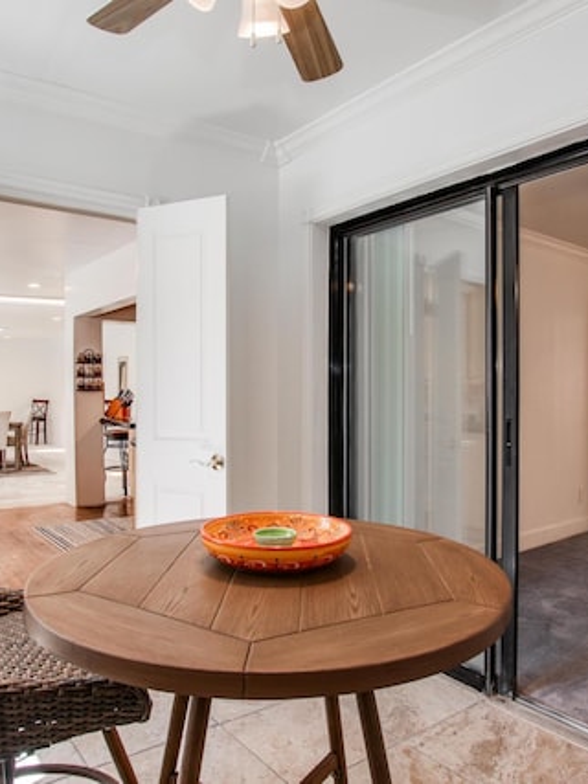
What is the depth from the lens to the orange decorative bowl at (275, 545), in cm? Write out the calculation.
Edges: (201, 538), (351, 538)
Real size across the line of sight ≈ 31.6 cm
Size in the image = 351 - 201 = 150 px
Focal length ≈ 580 px
Depth = focal length × real size / size in the image = 580 × 31.6 / 150 = 122.2 cm
